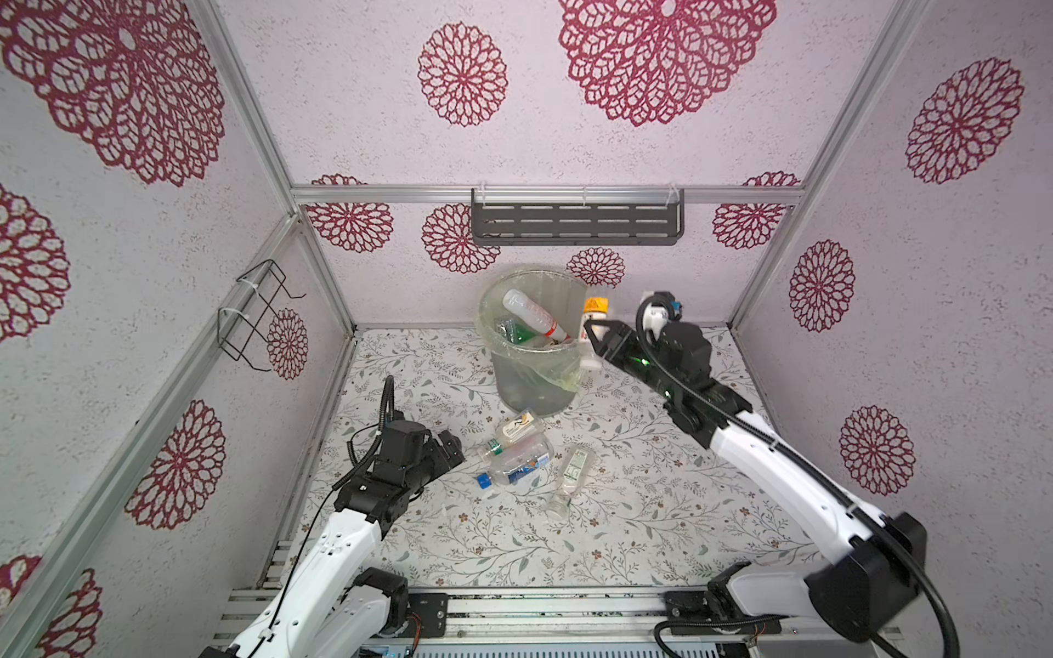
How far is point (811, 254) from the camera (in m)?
0.964
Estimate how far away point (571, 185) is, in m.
0.944
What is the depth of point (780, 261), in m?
1.071
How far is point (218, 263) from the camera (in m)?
0.747
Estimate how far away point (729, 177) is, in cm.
94.2
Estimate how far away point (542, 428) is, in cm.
100.6
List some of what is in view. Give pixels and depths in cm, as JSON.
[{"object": "grey mesh waste bin", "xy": [527, 392], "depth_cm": 103.3}]
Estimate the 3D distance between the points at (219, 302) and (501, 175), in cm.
62.5
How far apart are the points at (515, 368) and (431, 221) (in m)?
0.438
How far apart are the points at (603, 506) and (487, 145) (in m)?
0.820
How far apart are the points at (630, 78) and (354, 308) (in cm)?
92.5
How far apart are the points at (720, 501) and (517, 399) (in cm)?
51.4
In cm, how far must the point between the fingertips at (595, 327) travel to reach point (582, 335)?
3.8
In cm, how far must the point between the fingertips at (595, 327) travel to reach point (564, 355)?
9.4
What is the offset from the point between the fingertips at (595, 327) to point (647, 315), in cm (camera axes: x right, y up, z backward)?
7.1, 1.2, 8.0
